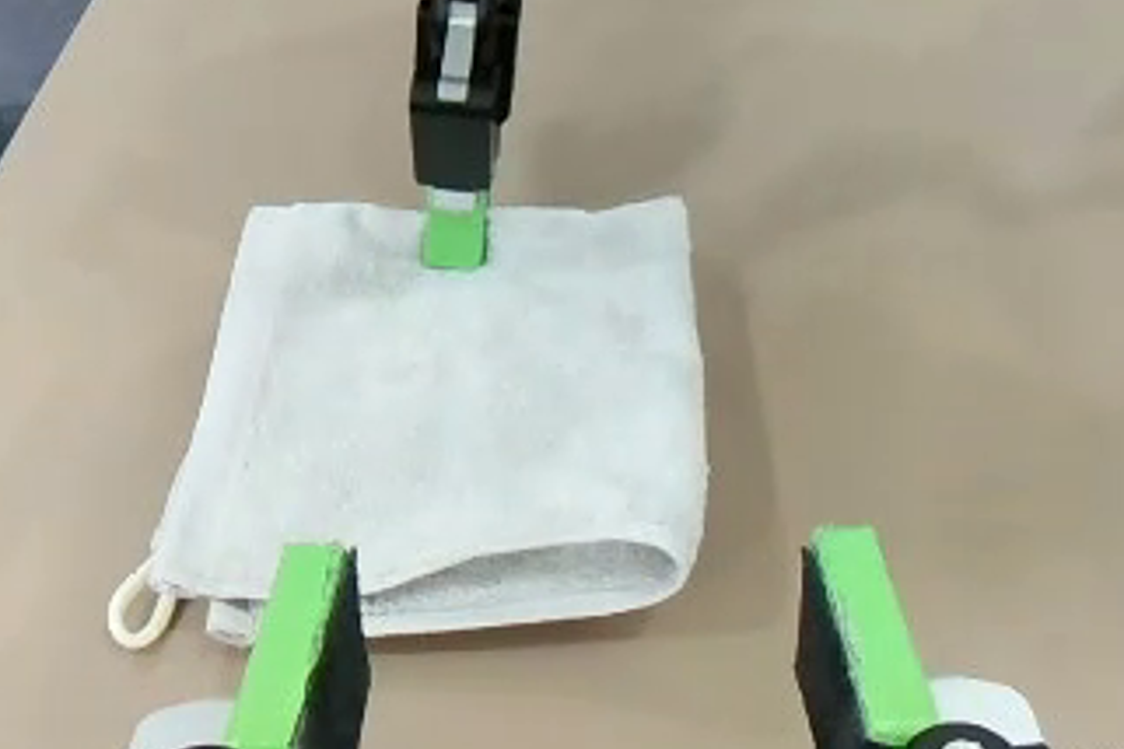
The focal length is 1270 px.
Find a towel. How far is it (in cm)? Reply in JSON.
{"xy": [488, 428], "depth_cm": 42.9}
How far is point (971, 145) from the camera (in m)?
0.538
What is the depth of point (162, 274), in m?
0.514
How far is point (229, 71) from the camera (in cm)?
62.7
